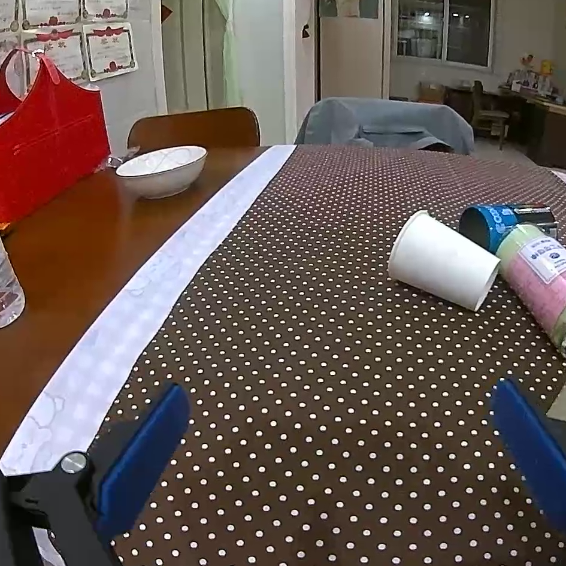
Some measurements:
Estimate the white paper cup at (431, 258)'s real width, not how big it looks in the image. 5.9cm
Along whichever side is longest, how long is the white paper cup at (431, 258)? 9.1cm
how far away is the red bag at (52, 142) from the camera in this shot 57.9cm
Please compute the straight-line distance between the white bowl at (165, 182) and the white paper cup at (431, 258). 44.7cm
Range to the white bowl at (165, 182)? 53.5cm
